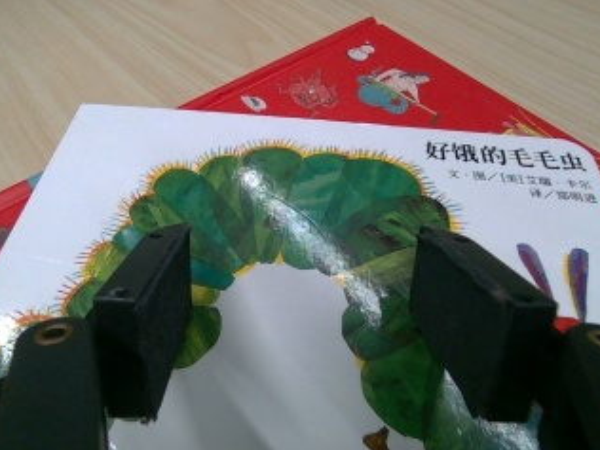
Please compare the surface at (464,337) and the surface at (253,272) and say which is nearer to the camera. surface at (464,337)
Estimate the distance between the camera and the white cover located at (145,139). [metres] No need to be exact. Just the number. 0.14
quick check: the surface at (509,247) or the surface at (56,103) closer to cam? surface at (509,247)
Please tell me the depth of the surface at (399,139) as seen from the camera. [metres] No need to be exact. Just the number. 0.14
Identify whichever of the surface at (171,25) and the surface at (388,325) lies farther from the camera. surface at (171,25)
